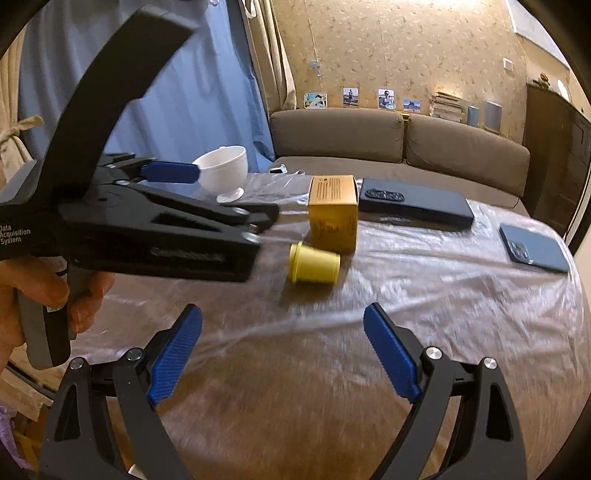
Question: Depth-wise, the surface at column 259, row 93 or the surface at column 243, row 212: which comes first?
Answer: surface at column 243, row 212

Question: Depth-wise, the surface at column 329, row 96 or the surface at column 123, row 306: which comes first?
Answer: surface at column 123, row 306

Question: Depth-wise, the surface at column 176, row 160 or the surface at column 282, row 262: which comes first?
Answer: surface at column 282, row 262

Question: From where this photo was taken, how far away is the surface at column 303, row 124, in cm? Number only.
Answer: 140.5

